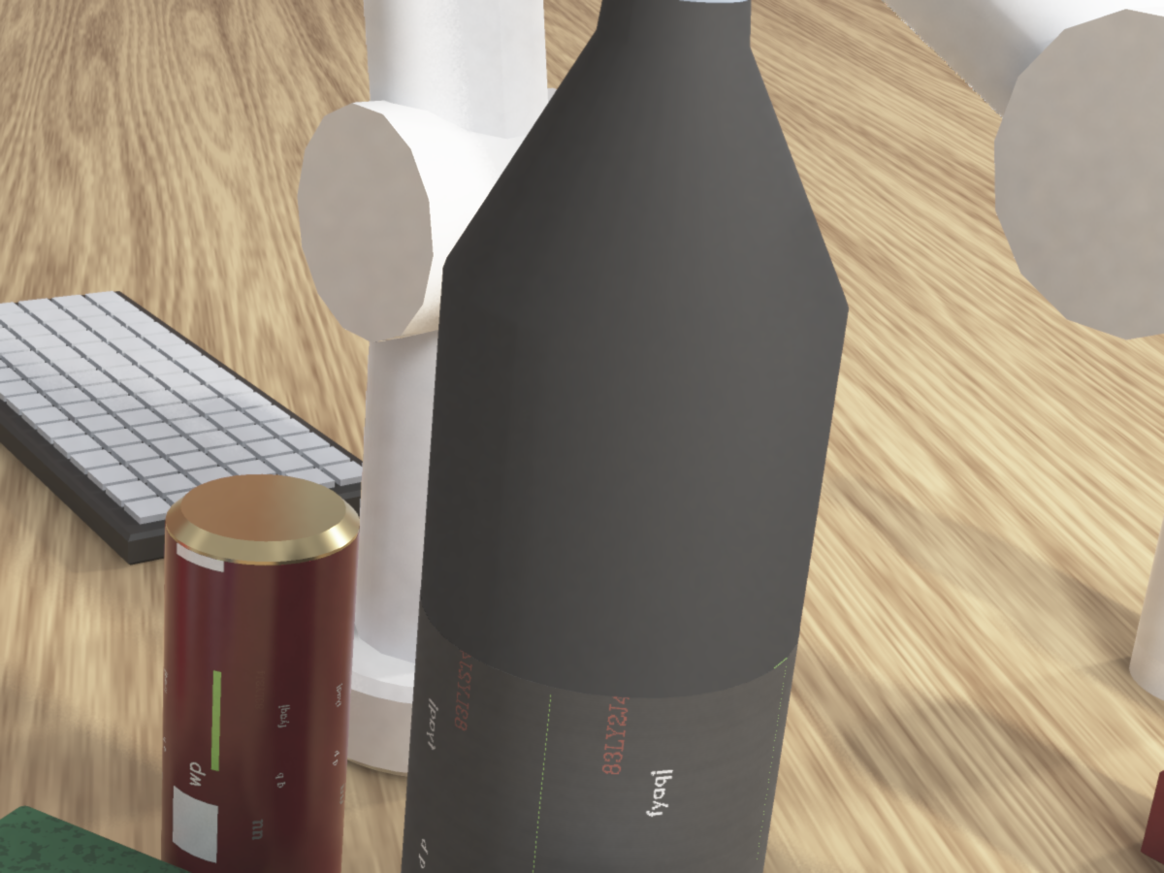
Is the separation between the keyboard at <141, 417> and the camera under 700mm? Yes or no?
No.
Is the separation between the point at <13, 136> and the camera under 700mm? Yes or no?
No.
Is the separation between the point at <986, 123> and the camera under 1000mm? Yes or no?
No.
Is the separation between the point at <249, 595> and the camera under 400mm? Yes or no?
No.
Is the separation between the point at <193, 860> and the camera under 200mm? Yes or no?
No.
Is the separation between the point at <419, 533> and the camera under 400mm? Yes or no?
No.
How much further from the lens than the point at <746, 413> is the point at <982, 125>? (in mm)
1432mm.
